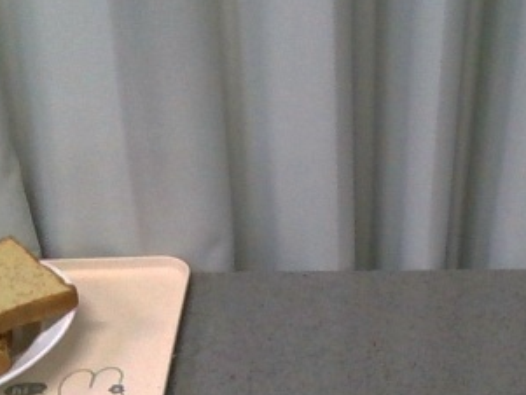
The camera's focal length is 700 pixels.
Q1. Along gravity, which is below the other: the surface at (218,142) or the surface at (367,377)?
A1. The surface at (367,377)

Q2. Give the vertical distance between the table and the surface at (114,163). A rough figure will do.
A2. 12 cm

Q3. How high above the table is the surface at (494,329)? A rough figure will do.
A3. 0 cm

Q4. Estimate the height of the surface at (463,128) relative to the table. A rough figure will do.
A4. 14 cm

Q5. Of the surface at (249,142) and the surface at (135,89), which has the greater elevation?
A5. The surface at (135,89)

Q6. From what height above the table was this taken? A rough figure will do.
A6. 35 cm

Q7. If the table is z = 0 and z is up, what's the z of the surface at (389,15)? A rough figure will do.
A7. 25 cm

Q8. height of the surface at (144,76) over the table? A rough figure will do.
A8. 20 cm

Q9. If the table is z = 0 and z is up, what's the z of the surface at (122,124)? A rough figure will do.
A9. 16 cm

